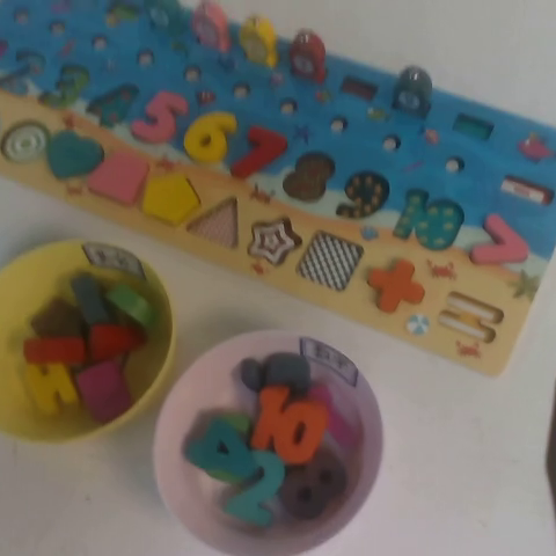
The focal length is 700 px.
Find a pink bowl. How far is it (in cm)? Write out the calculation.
Pixel: (210, 388)
Edge pixels: (154, 443), (381, 443)
Apparent size = 381 − 154 = 227 px
Physical size ≈ 11.9 cm
Distance = focal length × physical size / apparent size = 700 × 11.9 / 227 = 36.7 cm
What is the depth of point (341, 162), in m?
0.47
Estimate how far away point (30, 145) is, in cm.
49.0
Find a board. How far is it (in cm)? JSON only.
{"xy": [410, 220], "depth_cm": 44.7}
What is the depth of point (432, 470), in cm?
39.4
